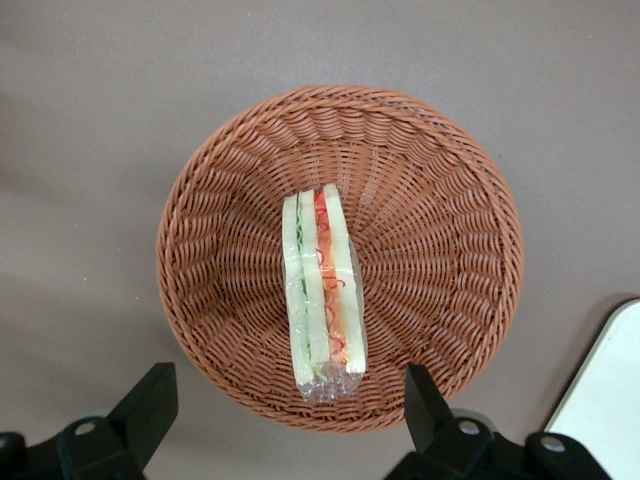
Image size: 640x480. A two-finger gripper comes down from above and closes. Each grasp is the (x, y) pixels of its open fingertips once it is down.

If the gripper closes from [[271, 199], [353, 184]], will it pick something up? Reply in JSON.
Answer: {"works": false, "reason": "slips"}

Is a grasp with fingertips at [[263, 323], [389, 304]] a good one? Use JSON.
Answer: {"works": true}

